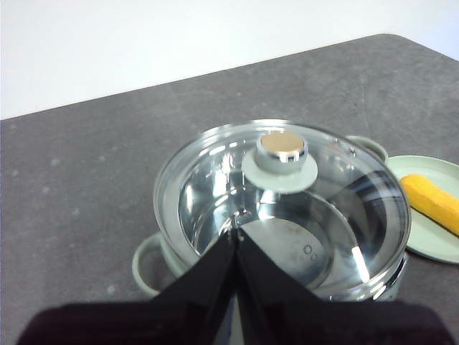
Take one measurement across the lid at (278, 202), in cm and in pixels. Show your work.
Real size ≈ 23.4 cm
Edges: (159, 174), (407, 234)
Size in the image = sqrt((407 - 159)^2 + (234 - 174)^2) = 255 px
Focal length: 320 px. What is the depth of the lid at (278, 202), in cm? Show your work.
Distance from the camera = focal length * real size / size in the image = 320 * 23.4 / 255 = 29.4 cm
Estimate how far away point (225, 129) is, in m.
0.394
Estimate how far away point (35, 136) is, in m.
0.631
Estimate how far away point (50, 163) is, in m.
0.573
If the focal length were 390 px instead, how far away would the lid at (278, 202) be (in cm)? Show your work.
Distance from the camera = focal length * real size / size in the image = 390 * 23.4 / 255 = 35.8 cm
